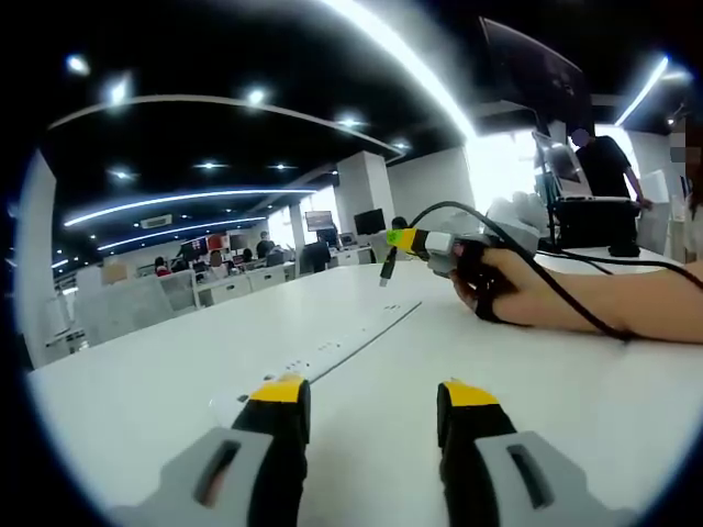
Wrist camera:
- d(the spot at pixel (279, 158), the long white socket strip located at (336, 354)) (metres): 4.8
- the spot at pixel (382, 305) z distance from camera (metres): 0.4
- the long white socket strip located at (336, 354) camera range (metres): 0.2
- Euclidean distance the spot at pixel (567, 270) to the spot at pixel (382, 305) (metres): 0.4
- the spot at pixel (341, 83) camera depth (metres): 2.2
- point-to-point distance the spot at pixel (347, 181)–the spot at pixel (341, 83) (metres): 2.2
